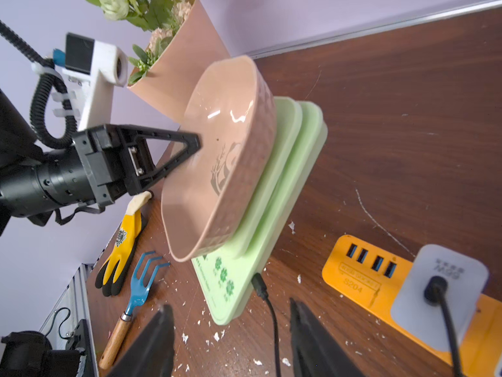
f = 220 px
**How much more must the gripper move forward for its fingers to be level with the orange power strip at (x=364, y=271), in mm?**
About 78 millimeters along the axis.

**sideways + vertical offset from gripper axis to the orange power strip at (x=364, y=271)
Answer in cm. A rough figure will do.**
It's 11 centimeters to the right and 5 centimeters down.

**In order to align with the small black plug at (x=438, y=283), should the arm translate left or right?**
Confirmed: right.

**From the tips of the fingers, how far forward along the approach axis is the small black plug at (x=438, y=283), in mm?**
Still 21 millimeters.

